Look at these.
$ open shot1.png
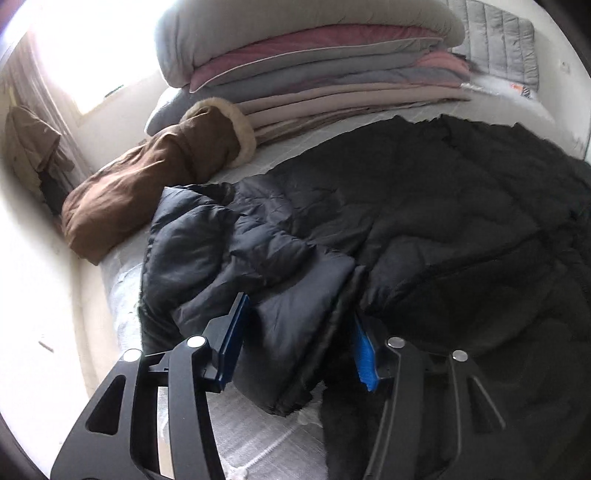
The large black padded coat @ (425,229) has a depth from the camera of 0.21m.
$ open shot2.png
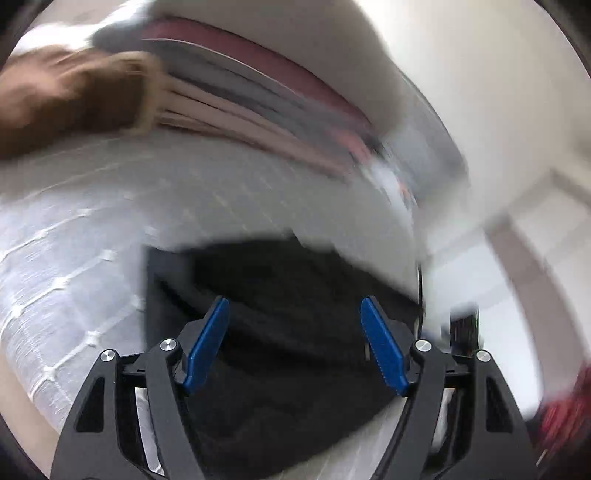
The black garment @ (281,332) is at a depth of 0.32m.
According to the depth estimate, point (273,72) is 0.45m from the camera.
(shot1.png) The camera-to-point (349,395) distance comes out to 0.14m.
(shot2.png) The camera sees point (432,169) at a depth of 1.79m.
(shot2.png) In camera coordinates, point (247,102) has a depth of 0.51m.
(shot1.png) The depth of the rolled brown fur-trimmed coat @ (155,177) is 0.37m.
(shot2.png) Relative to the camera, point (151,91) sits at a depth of 0.29m.
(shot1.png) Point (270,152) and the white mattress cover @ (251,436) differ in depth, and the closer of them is the white mattress cover @ (251,436).
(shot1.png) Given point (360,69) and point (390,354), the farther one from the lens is point (360,69).
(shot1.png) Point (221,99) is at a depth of 0.40m.
